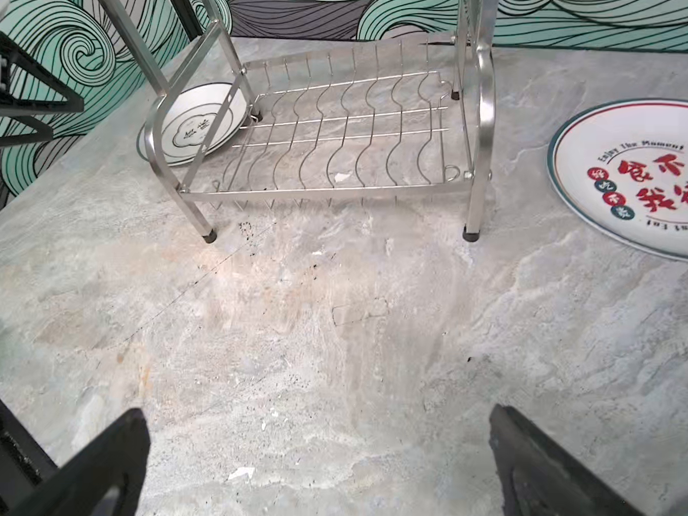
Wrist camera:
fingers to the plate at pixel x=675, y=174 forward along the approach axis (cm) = 26.0
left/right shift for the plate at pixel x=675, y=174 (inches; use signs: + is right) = +14.0
